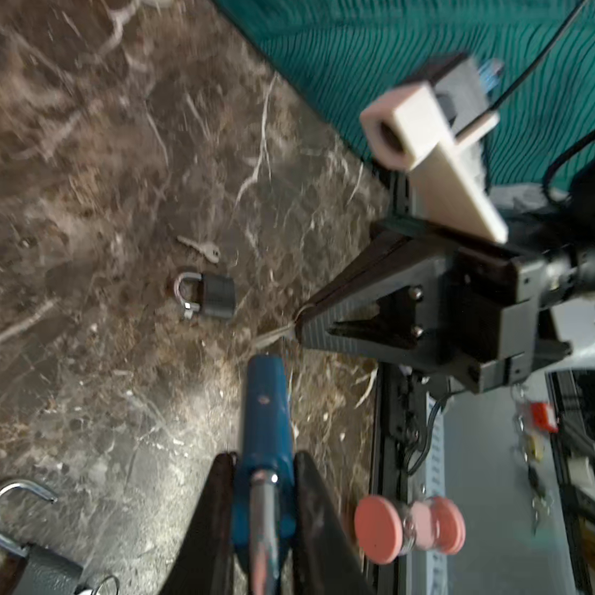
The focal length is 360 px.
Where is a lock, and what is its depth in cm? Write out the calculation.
Location: (217, 302)
Opposite edges: (174, 295), (235, 295)
Span in pixels = 235 − 174 = 61 px
Physical span ≈ 4.7 cm
Distance = focal length × physical span / span in pixels = 360 × 4.7 / 61 = 27.7 cm
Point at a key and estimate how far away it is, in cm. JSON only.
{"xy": [207, 248], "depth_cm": 30.3}
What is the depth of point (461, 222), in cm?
19.0
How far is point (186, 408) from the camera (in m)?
0.251
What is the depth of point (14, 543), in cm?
17.5
